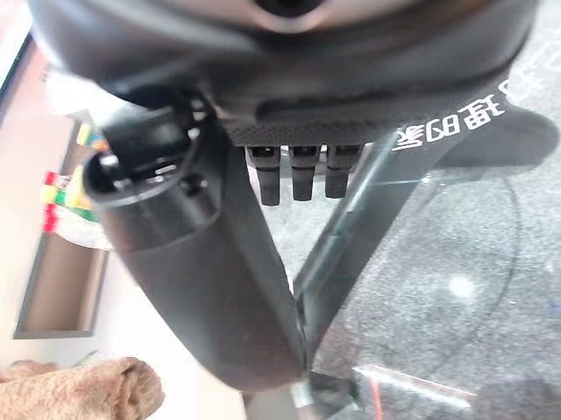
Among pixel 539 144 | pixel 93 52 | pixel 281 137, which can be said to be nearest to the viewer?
pixel 93 52

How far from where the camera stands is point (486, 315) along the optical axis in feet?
1.540

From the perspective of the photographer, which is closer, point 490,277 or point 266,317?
point 266,317

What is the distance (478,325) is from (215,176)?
1.919 feet

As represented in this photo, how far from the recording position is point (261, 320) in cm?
8.9

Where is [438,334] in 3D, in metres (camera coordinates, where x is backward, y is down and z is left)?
(-0.505, 0.224, -0.303)

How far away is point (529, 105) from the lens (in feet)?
1.660

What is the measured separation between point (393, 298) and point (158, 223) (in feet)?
2.004

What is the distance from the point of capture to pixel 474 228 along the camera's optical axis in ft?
1.695

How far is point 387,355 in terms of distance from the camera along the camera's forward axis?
0.554m

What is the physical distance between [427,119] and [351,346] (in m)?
0.649

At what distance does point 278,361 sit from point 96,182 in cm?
8.6

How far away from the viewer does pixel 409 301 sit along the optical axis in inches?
21.86

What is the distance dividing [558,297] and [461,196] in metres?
0.228

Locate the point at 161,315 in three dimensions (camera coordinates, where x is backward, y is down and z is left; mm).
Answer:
(-77, 29, 34)

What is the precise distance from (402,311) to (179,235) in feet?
1.974

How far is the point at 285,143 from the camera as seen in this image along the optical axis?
0.247ft

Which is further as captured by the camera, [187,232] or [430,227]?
[430,227]

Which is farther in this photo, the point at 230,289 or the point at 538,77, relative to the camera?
the point at 538,77

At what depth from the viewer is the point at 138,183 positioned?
6.1 cm

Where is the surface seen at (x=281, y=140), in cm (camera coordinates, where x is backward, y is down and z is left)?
(-7.4, -2.1, -0.1)

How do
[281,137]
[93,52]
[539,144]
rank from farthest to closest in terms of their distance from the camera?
[539,144] → [281,137] → [93,52]

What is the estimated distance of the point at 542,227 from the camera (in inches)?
17.83
